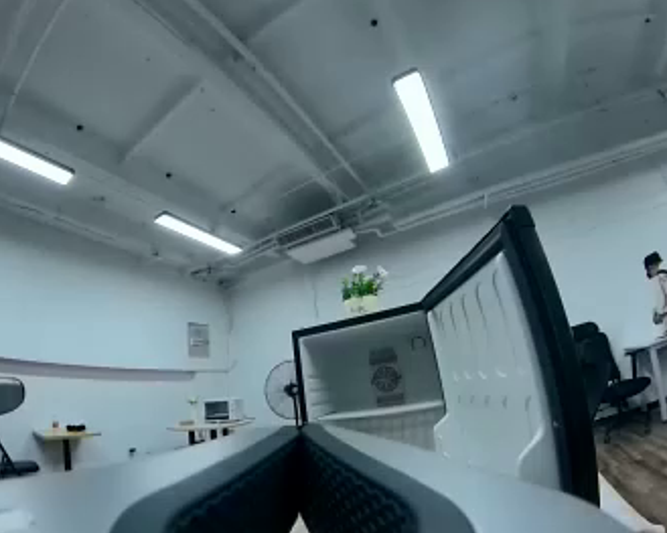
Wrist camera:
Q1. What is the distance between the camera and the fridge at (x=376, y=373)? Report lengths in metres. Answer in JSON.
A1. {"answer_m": 0.966}

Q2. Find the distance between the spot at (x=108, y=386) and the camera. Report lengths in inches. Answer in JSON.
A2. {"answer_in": 115.5}

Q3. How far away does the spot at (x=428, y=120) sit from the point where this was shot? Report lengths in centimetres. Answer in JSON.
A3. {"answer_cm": 224.7}

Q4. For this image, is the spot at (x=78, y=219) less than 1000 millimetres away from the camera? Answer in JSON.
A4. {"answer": false}

